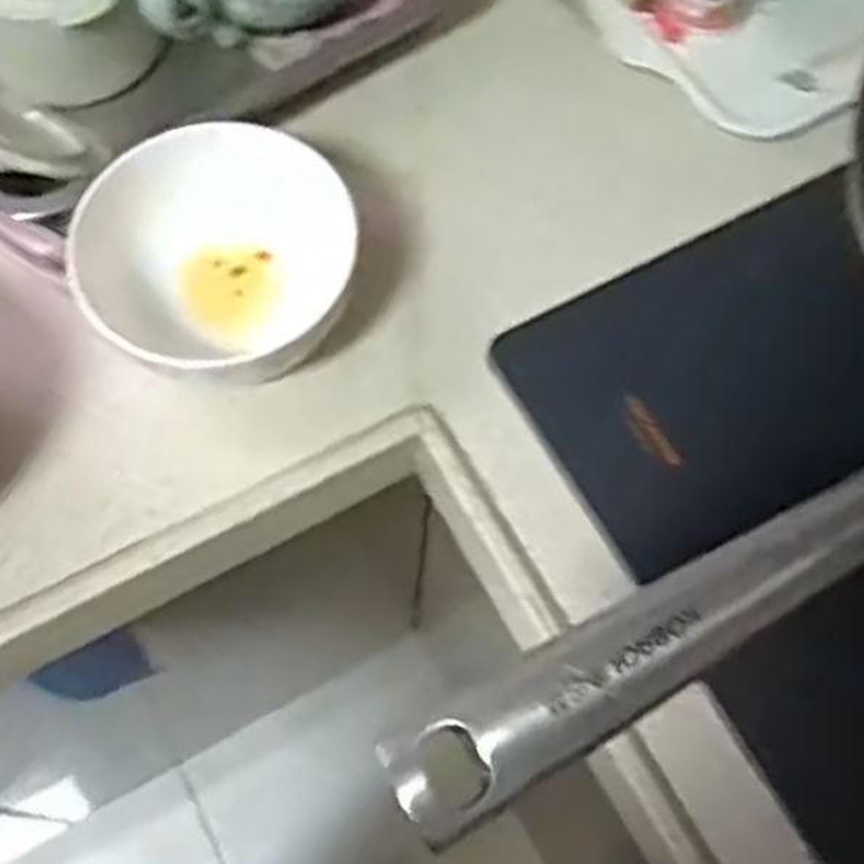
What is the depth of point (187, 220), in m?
0.50
